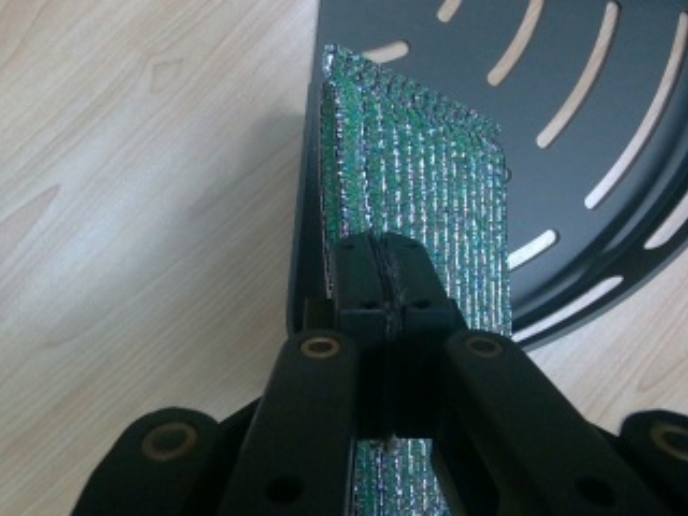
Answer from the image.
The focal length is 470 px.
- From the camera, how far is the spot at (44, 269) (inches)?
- About 8.5 inches
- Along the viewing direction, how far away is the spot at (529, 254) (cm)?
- About 23.8 centimeters
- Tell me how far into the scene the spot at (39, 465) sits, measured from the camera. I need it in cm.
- About 21.4 centimeters
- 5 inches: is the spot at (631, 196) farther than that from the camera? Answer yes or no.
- Yes
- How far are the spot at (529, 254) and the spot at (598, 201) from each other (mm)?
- About 46 millimeters
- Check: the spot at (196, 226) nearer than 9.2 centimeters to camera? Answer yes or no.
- No
